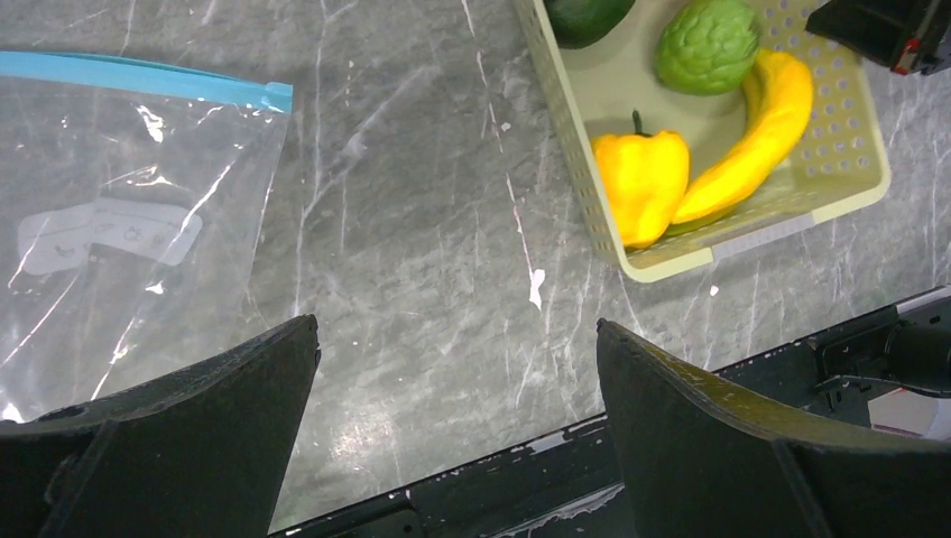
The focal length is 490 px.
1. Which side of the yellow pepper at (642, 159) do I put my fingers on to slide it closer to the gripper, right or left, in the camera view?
right
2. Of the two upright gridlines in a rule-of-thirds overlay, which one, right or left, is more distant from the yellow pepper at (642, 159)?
left
